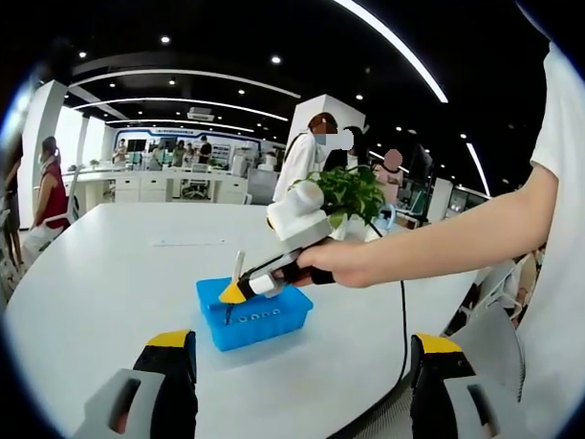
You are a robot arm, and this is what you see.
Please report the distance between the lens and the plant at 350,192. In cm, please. 74.7 cm
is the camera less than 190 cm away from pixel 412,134 no
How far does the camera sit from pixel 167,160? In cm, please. 447.1 cm
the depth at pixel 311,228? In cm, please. 23.0 cm
